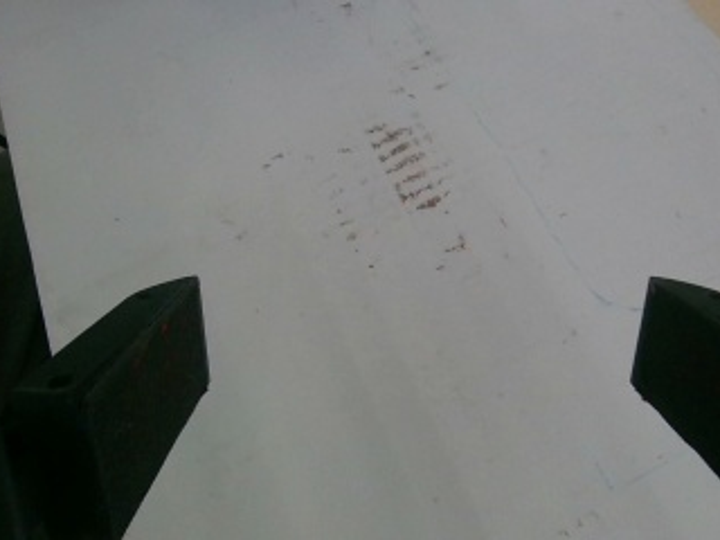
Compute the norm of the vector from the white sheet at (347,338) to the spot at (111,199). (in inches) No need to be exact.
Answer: Roughly 7 in.
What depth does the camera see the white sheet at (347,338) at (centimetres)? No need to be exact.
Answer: Roughly 28 cm.
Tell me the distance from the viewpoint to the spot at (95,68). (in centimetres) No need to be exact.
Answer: Roughly 35 cm.
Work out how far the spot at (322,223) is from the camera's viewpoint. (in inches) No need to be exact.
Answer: Roughly 12 in.
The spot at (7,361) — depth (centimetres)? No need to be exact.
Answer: Roughly 39 cm.
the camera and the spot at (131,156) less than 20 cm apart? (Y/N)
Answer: N.
